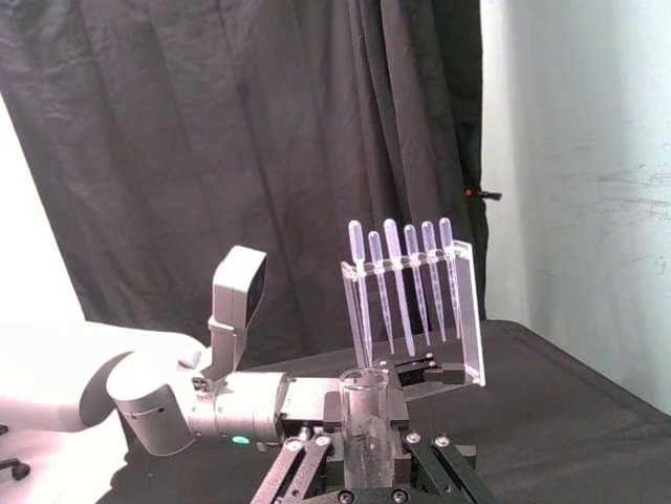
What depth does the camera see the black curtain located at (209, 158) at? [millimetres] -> I'd say 1164 millimetres.
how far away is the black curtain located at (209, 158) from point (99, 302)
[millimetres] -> roughly 583 millimetres
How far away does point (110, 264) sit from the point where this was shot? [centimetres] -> I'd say 125.2 centimetres.
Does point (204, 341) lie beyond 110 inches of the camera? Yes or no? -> No.
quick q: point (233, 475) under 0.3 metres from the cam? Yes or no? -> No.
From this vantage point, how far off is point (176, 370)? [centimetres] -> 35.3 centimetres, roughly.
